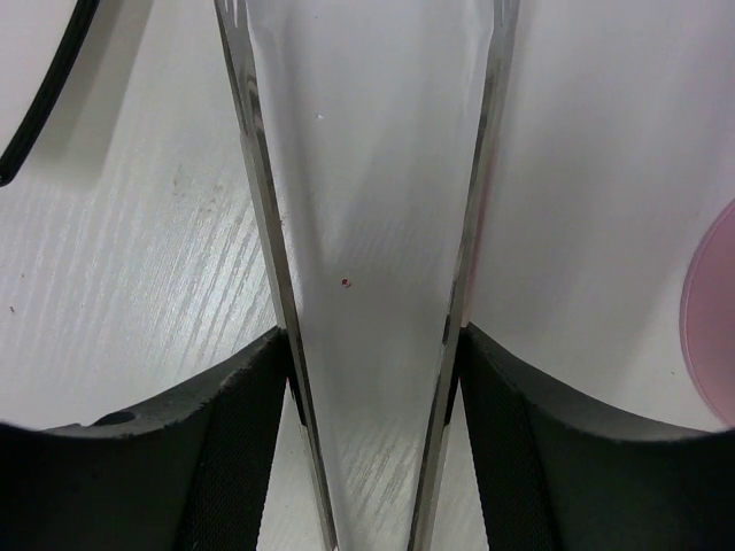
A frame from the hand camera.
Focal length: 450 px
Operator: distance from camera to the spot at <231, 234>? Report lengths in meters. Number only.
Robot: 0.149
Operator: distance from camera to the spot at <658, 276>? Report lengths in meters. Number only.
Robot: 0.148
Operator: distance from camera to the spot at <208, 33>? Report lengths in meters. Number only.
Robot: 0.141
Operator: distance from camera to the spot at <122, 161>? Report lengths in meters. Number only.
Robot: 0.146
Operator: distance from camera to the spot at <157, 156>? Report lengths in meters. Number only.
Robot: 0.146
